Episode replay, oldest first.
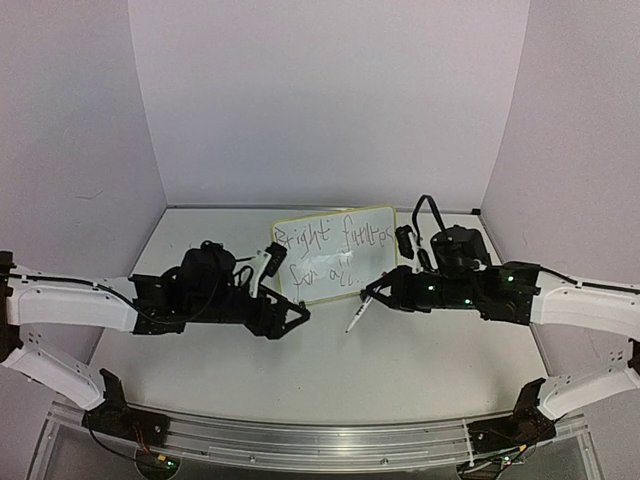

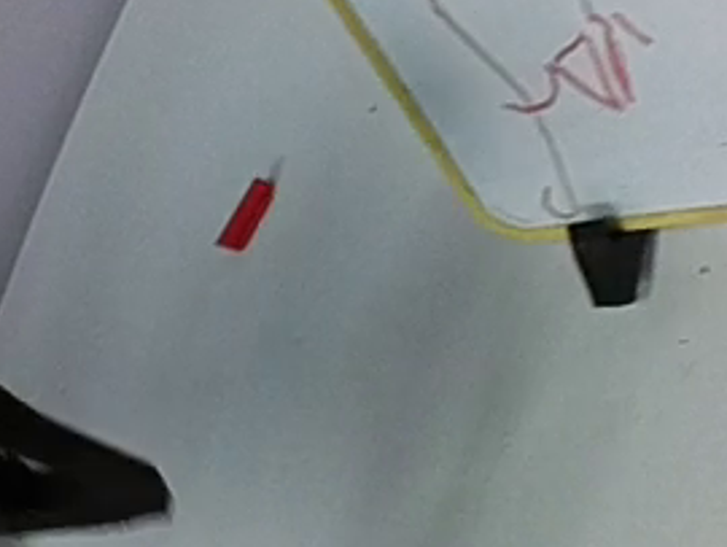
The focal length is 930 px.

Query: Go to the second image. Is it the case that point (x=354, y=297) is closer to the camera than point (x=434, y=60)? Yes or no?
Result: No
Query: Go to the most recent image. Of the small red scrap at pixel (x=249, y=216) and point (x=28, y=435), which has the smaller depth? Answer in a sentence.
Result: That's point (x=28, y=435).
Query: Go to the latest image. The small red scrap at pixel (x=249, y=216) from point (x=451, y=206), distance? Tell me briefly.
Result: About 137 mm, straight-line.
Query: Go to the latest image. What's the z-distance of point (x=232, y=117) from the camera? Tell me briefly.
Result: About 534 mm.
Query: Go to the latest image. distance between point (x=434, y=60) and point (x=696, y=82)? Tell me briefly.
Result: roughly 82 mm
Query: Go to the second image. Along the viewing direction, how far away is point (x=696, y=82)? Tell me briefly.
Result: Somewhere near 248 mm.
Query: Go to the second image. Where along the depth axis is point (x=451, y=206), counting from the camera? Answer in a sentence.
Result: I'd say 393 mm.
